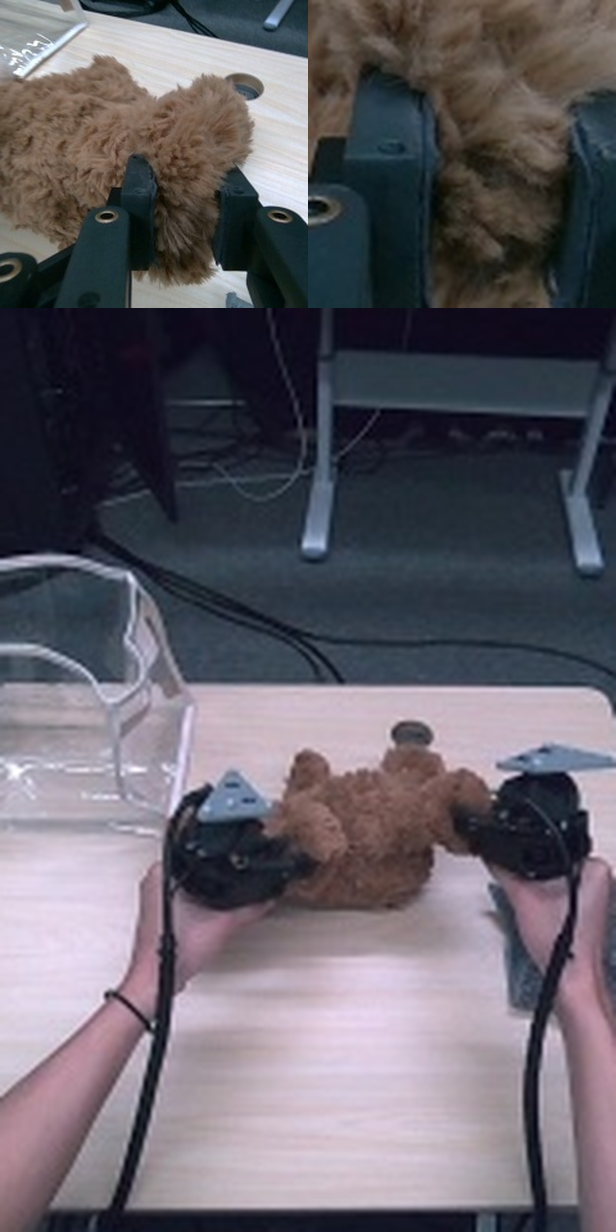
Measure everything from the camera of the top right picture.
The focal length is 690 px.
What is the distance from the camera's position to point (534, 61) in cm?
9.3

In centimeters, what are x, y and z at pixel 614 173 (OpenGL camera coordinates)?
(1.7, -0.2, -8.0)

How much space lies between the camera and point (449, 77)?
0.303ft

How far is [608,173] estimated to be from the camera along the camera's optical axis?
80 mm

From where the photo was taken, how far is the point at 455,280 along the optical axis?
0.315 feet

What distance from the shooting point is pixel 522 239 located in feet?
0.31

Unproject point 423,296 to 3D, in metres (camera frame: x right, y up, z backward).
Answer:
(-0.005, -0.017, -0.085)

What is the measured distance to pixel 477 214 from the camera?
3.63 inches

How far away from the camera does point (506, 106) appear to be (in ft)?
0.30

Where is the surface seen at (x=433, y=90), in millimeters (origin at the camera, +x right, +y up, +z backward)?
(-4, 9, -93)

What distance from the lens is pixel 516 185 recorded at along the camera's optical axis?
9.2 cm

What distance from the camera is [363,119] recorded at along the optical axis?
0.09m
